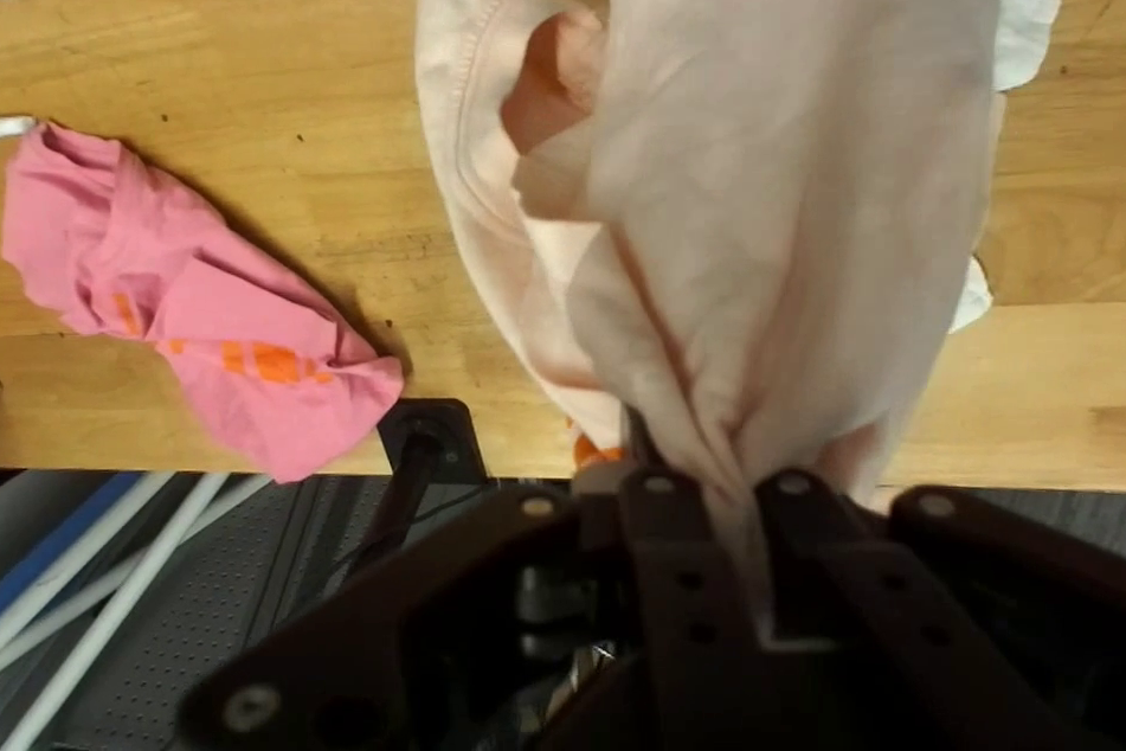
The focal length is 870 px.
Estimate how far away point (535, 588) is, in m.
0.117
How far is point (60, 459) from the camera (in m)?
0.798
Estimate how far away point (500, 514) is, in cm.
11.8
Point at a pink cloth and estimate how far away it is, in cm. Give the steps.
Location: (219, 306)
Endpoints: (7, 165), (363, 437)
Size in the image = √((363 - 7)² + (437 - 165)²) = 448 px
Real size ≈ 30.9 cm
Depth = focal length × real size / size in the image = 870 × 30.9 / 448 = 60.0 cm
